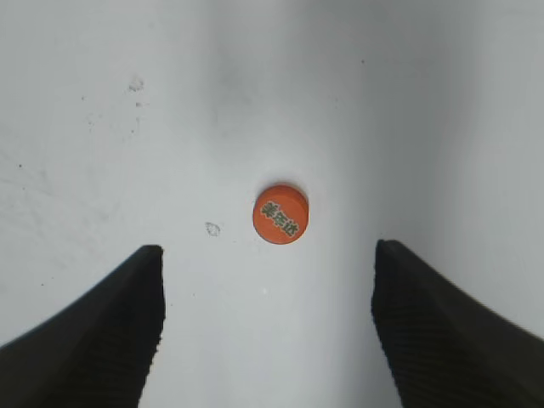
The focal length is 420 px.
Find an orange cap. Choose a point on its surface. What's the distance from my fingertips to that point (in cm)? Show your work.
Where the fingertips would meet: at (269, 276), depth ~ 12.1 cm
Orange cap: at (280, 212), depth ~ 21.2 cm
Ahead = object depth - fingertip depth = 21.2 - 12.1 = 9.1 cm
Right of the fingertips ~ 0.5 cm
Down from the fingertips ~ -1.4 cm
Total distance = sqrt(ahead**2 + right**2 + down**2) = sqrt(9.1**2 + 0.5**2 + (-1.4)**2) = 9.2 cm
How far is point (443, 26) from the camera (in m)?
0.189
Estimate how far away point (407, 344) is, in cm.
9.6
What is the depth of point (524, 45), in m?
0.188
